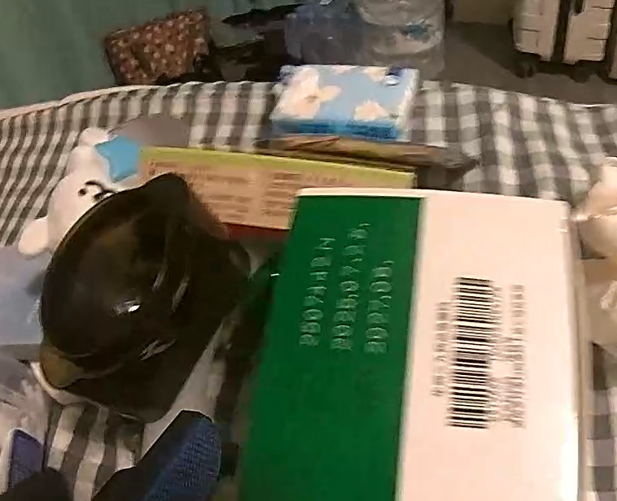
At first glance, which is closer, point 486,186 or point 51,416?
point 51,416

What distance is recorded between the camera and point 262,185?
17.5 cm

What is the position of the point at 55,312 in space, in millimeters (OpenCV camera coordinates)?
(-72, 16, 128)

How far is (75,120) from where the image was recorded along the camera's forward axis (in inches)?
13.28

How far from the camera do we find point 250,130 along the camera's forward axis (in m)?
0.291

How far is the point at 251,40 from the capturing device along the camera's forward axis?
1.582 m

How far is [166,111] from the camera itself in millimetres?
315

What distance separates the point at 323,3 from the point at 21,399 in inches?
55.29

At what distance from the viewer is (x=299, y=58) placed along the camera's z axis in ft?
4.576

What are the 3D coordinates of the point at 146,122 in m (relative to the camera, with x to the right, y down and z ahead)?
(-0.100, -0.075, 0.285)

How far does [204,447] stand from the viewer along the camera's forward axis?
103mm

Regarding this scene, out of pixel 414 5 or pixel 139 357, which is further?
pixel 414 5

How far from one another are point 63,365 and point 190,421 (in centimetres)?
5.8

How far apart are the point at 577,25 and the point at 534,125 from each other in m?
1.202

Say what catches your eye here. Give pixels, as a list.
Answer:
- green-and-white box [415,368]

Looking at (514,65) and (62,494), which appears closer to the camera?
(62,494)

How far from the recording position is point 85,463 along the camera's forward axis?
0.179 meters

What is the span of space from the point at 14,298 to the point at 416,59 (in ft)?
4.156
